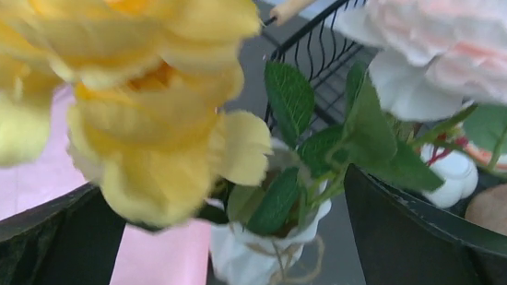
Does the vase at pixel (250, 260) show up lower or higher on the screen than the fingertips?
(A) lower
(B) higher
A

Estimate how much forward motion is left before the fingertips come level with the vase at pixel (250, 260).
0.2 in

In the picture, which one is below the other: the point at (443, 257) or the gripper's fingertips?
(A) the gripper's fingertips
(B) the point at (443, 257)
B

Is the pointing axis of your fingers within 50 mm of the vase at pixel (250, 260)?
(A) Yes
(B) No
B

